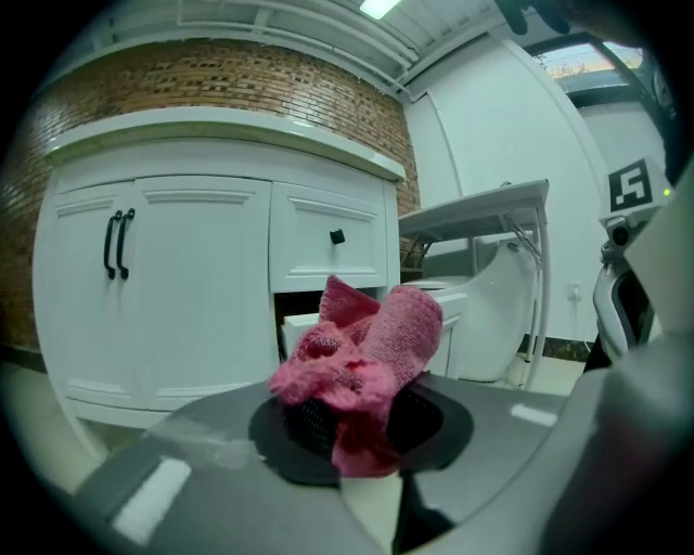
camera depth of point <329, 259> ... 35 centimetres.
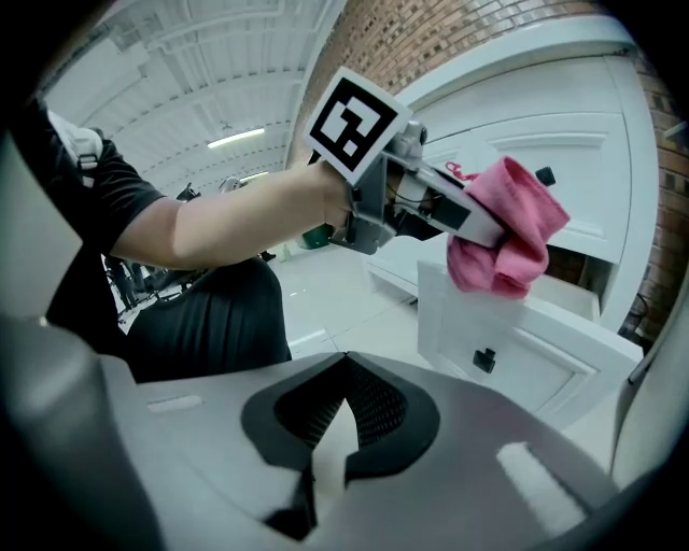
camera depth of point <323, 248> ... 252 centimetres.
